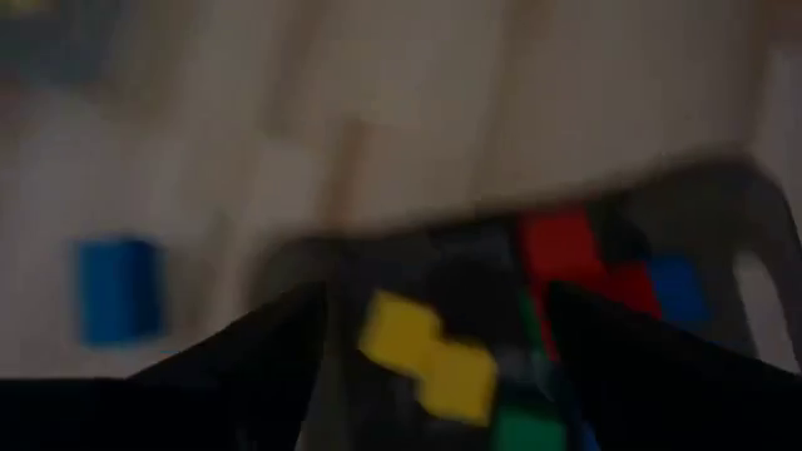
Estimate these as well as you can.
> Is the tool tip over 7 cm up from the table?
yes
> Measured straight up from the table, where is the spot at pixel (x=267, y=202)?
about 0.0 cm
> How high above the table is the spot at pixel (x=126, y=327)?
about 2.2 cm
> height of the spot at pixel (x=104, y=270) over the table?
about 2.8 cm
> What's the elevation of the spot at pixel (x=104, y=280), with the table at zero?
about 2.8 cm
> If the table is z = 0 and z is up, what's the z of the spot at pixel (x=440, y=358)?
about 3.2 cm
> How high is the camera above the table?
about 22.8 cm
